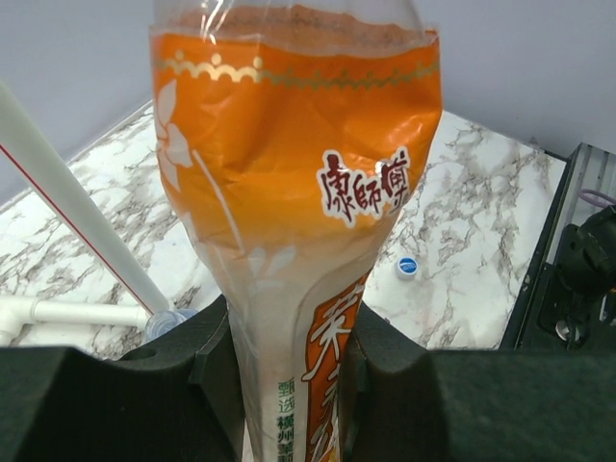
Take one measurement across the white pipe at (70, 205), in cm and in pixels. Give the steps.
Physical size ≈ 2.3 cm
Opposite edges: (58, 215), (86, 193)
Size in the image = sqrt((86 - 58)^2 + (215 - 193)^2) = 36 px
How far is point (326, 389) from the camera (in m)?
0.092
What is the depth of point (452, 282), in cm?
54.0
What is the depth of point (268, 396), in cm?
8.5
